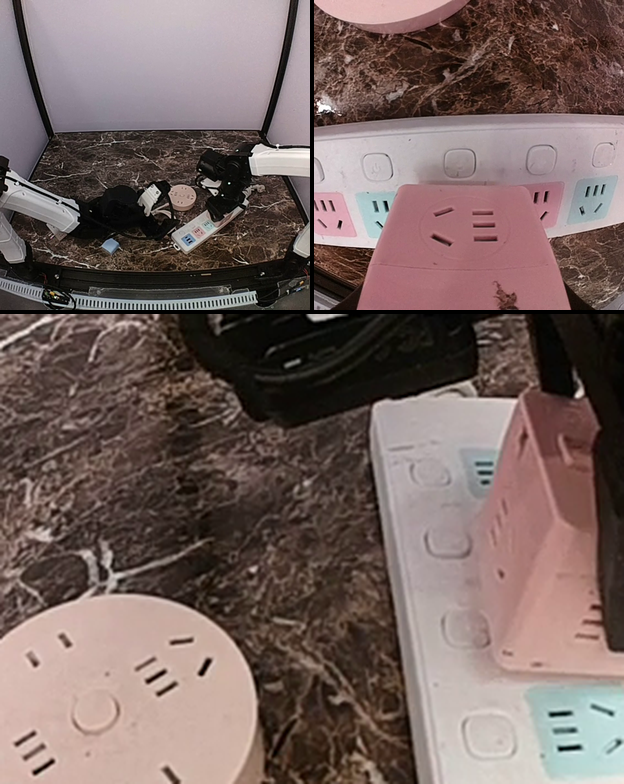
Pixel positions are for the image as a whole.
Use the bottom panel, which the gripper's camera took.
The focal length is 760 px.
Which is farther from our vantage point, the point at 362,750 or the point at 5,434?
the point at 5,434

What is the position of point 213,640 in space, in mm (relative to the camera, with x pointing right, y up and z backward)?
(-32, -29, -243)

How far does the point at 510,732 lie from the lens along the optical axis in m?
0.214

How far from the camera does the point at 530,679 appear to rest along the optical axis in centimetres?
22.8

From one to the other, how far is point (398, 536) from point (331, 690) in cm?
6.2

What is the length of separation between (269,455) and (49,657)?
0.165 meters

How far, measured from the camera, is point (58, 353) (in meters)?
0.455

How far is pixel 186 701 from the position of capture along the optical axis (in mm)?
225

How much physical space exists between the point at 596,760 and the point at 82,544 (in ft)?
0.741

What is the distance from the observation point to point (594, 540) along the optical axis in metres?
0.173

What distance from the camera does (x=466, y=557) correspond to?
0.879 feet

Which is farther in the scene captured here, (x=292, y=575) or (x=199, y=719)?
(x=292, y=575)

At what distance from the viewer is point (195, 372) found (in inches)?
16.82

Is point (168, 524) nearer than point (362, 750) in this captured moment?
No

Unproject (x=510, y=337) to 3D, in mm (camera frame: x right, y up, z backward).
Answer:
(125, 138, -464)

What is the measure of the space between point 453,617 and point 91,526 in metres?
0.169

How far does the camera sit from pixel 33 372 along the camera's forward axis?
0.436 metres
